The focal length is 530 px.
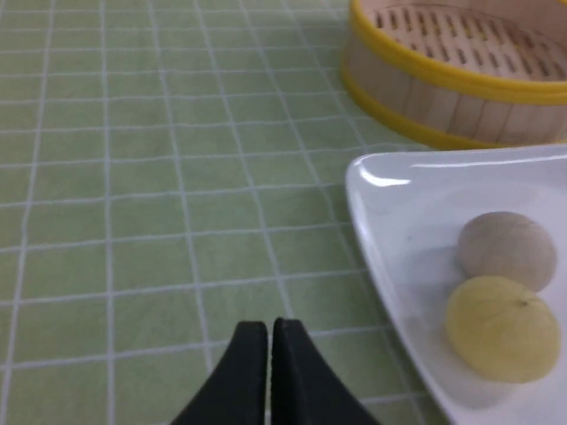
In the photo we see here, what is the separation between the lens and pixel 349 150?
1.352ft

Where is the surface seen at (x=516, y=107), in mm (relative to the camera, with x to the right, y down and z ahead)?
(164, -74, 391)

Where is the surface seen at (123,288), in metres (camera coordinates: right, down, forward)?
(-0.090, 0.043, 0.294)

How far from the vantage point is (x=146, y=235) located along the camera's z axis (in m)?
0.326

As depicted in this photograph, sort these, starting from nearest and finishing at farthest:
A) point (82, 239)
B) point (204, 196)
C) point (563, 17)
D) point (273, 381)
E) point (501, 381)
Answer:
1. point (273, 381)
2. point (501, 381)
3. point (82, 239)
4. point (204, 196)
5. point (563, 17)

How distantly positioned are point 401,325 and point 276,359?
19.5cm

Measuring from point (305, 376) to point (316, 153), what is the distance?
1.067 ft

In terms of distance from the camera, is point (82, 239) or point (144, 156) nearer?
point (82, 239)

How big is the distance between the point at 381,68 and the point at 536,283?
0.667ft

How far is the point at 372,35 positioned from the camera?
41.7 cm

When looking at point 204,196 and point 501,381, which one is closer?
point 501,381

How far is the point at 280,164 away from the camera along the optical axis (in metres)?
0.391

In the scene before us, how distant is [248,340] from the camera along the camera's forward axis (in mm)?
102

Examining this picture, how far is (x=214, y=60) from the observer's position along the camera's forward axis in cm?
49.0

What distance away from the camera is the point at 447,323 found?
0.278 metres

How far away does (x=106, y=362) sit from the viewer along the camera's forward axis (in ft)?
0.855

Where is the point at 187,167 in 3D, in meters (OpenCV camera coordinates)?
(-0.068, -0.032, 0.376)

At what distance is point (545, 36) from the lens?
20.64 inches

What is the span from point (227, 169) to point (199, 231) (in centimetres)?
6.6

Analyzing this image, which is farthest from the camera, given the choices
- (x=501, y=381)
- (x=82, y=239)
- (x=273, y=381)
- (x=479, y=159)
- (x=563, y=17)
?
(x=563, y=17)

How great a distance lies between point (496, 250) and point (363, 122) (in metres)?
0.178

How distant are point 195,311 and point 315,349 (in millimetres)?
198
